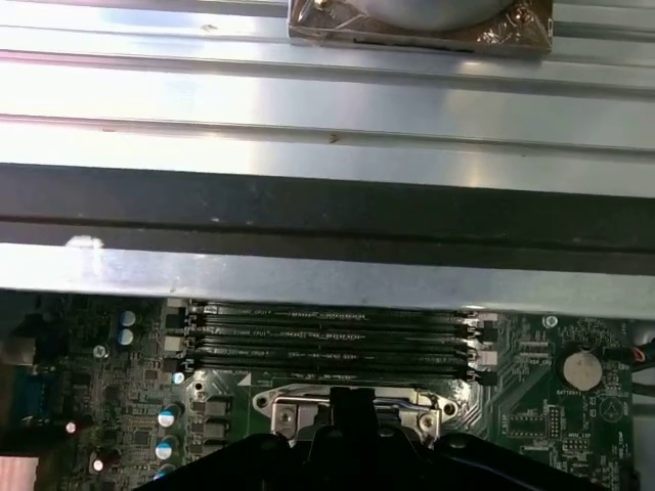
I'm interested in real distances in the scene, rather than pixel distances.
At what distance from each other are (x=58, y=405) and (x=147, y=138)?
0.495 ft

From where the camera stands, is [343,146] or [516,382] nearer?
[516,382]

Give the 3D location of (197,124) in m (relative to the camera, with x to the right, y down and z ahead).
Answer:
(-0.076, -0.075, 0.240)

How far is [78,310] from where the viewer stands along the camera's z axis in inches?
8.00

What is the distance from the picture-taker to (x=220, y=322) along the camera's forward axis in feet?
0.66

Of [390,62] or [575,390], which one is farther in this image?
[390,62]

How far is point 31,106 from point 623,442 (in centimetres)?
37.4

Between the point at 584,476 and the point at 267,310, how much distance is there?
0.18m

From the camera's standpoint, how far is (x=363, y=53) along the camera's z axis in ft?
0.81

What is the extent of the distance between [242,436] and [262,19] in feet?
0.78

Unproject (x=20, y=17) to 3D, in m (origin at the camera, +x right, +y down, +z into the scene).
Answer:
(-0.181, -0.139, 0.240)

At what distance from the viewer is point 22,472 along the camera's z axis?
16.8cm

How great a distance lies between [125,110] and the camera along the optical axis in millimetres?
239

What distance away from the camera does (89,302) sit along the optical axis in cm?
20.4

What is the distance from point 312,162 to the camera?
24.2 centimetres

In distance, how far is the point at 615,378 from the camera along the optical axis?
0.21 meters

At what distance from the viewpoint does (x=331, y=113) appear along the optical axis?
24.3cm

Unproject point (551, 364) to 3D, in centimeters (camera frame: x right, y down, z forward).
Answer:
(11.6, 5.9, 20.7)

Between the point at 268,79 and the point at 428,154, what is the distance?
0.11m

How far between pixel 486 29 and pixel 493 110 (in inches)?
1.89

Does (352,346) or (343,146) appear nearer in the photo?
(352,346)
